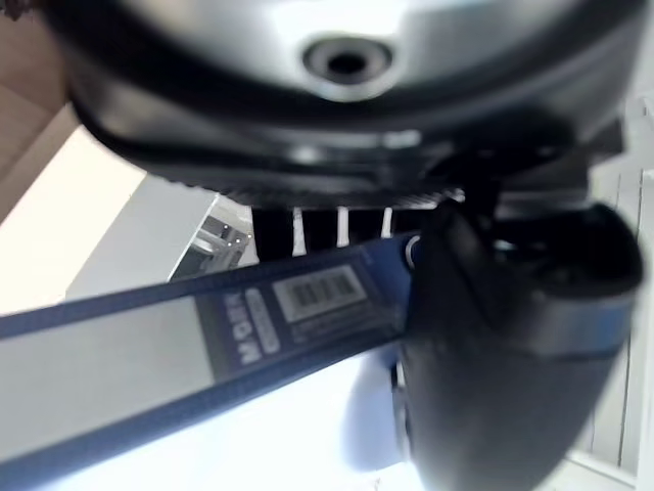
How far is the label at 205,331 located from the spot at 162,347, in meters?
Answer: 0.010 metres
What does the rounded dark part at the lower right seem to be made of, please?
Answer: It seems to be made of dark plastic.
closer to camera: the spot at 212,410 or the spot at 360,434?
Answer: The spot at 212,410
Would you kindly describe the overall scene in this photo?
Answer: This is a close-up view from a wrist or gripper camera, with dark, blurry gripper hardware filling the top and right. A flat package with dark blue edges and a printed label extends in from the left. The background is mostly bright and pale, with a brown surface in the upper left corner.
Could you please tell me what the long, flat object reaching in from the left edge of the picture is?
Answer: A flat package with dark blue edges
The label at 205,331 — depth, in meters?
Answer: 0.076 metres
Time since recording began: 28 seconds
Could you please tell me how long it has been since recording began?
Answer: It has been 28 seconds since recording began.
How far into the scene is the spot at 81,423, counting from the camera, in meters?
Answer: 0.061 metres
